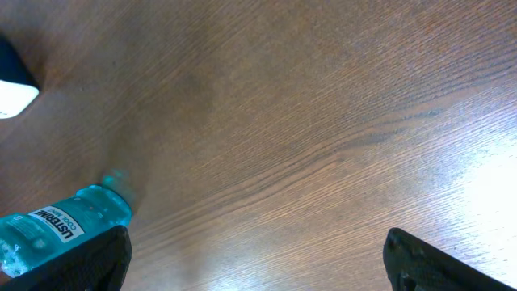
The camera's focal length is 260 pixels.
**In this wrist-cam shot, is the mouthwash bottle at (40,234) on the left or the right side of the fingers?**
left

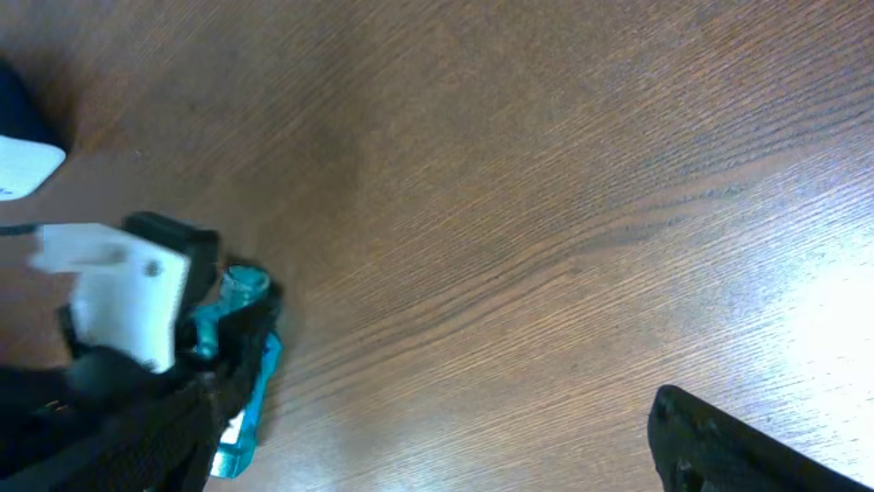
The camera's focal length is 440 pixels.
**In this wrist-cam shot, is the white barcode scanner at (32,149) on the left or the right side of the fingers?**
left

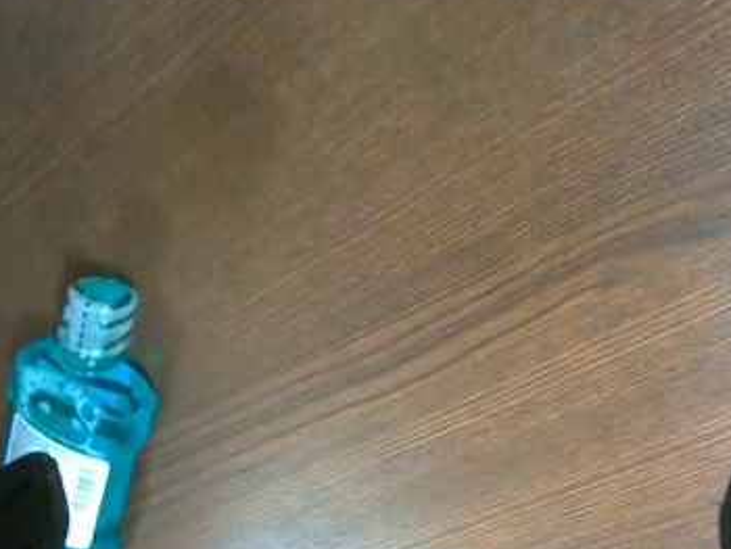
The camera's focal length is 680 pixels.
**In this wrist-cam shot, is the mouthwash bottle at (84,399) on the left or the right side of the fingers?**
left

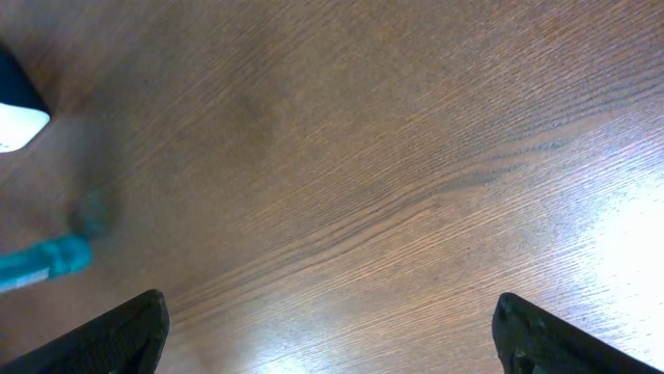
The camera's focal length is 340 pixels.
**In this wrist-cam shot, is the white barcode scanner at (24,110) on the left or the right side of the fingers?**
left

